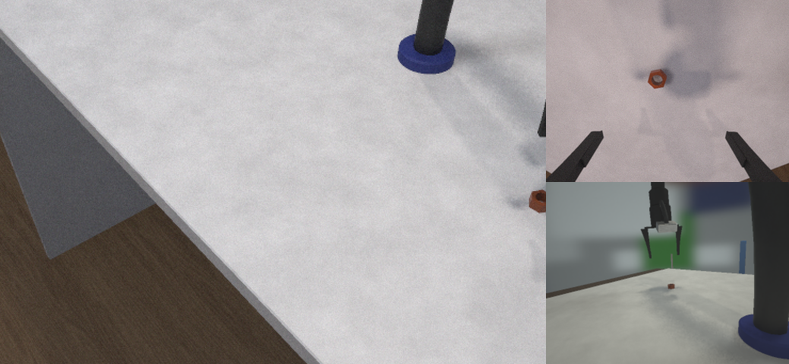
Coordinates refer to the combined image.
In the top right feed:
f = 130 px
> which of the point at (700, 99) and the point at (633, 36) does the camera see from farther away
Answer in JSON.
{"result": "point at (700, 99)"}
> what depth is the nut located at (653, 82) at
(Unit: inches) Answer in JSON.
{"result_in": 8.1}
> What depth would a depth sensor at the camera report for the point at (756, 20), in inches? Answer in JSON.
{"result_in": 6.8}
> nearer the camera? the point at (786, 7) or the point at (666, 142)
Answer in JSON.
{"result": "point at (786, 7)"}
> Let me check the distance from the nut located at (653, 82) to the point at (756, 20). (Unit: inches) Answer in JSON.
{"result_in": 6.4}
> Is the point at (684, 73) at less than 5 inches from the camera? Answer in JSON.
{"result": false}
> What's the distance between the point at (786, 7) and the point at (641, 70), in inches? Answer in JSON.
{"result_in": 8.2}
